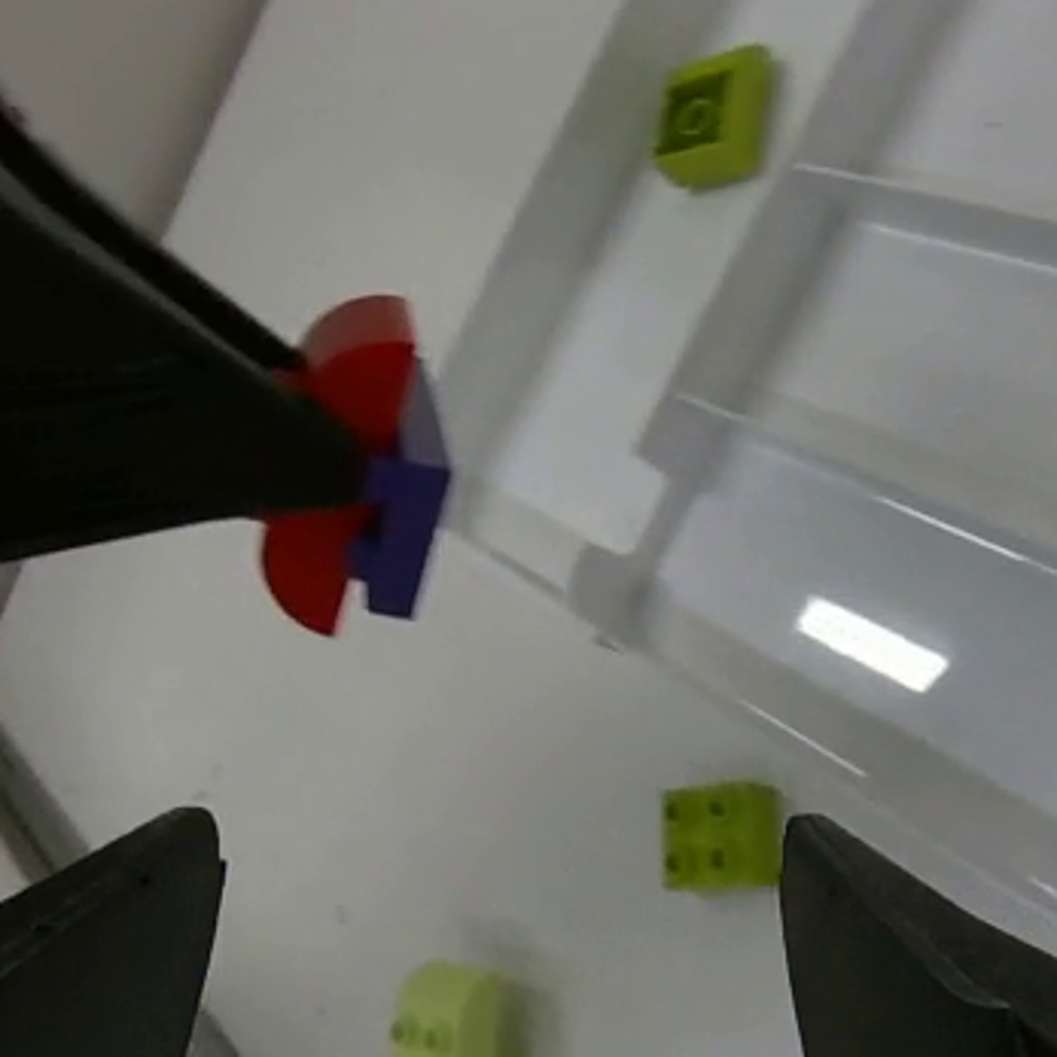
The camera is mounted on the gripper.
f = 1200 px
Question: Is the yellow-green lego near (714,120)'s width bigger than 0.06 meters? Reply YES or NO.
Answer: NO.

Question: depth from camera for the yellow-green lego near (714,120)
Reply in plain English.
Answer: The range from the camera to the yellow-green lego near (714,120) is 0.418 meters.

